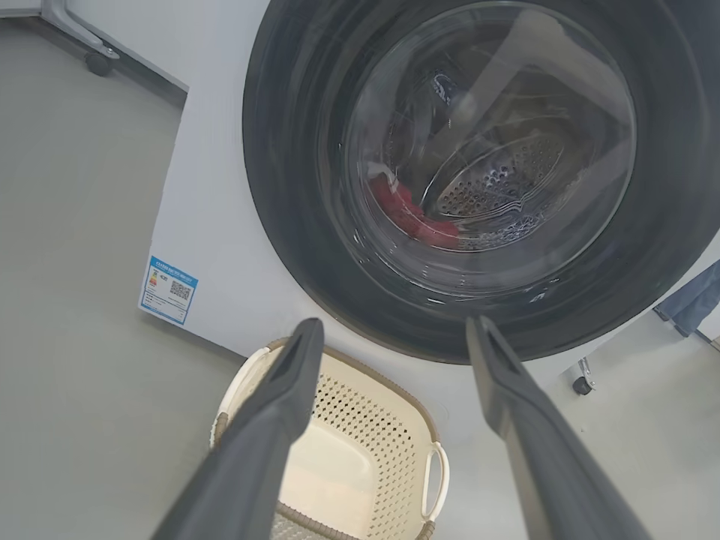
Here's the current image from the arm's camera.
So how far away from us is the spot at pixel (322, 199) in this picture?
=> roughly 0.388 m
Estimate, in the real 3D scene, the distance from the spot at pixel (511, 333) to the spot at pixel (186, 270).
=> roughly 0.414 m
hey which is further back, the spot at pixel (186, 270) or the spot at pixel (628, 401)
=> the spot at pixel (628, 401)
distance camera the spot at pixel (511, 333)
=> roughly 0.422 m
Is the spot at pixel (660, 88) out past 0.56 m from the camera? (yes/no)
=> no
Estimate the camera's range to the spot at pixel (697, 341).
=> roughly 2.516 m
